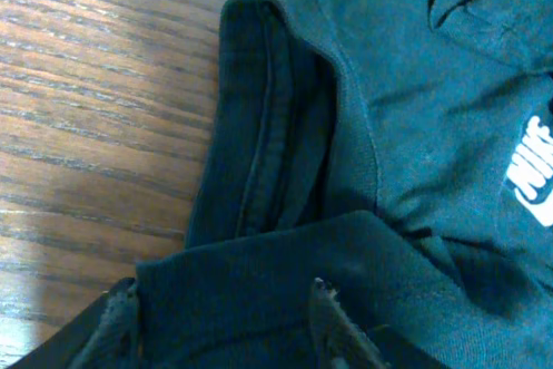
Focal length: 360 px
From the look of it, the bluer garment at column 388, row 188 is 11.0 centimeters from the camera.
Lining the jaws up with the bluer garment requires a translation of 5.0 centimeters to the right and 1.8 centimeters up.
